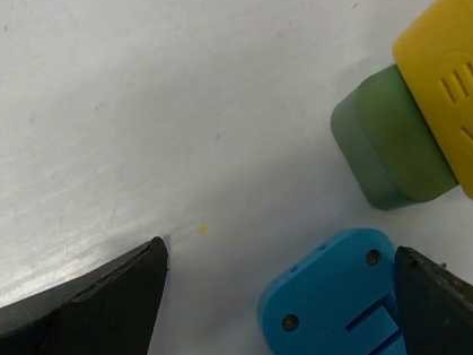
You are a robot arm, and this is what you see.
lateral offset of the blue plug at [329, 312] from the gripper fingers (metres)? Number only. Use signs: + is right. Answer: 0.017
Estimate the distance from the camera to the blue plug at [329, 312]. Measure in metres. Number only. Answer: 0.144
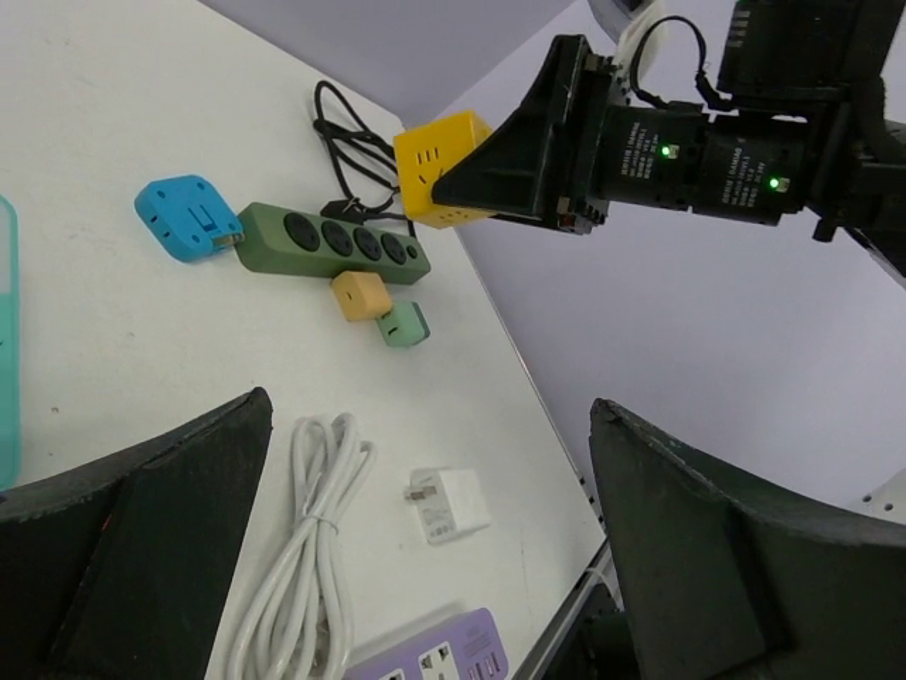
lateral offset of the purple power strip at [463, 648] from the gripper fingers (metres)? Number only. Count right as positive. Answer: 0.014
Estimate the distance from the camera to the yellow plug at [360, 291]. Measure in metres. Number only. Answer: 0.490
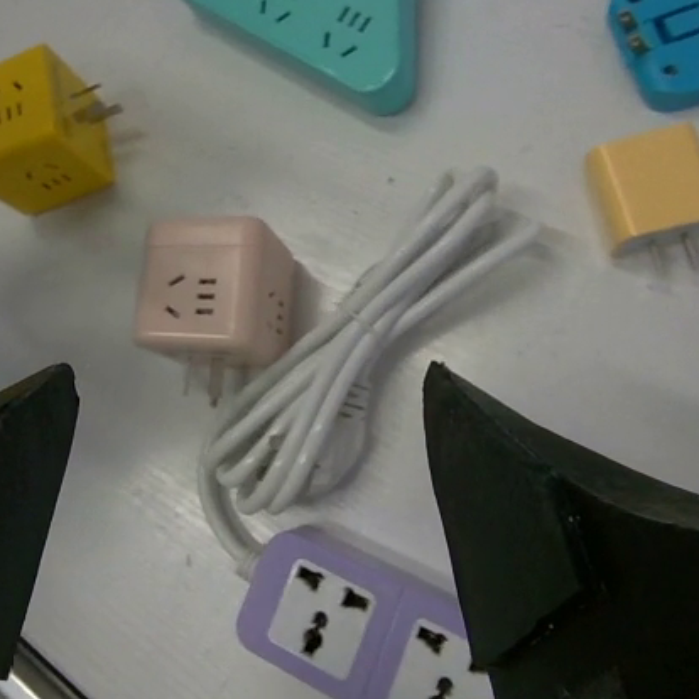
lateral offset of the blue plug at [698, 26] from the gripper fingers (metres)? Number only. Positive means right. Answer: 0.187
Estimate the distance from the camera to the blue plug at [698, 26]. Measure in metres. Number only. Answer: 0.281
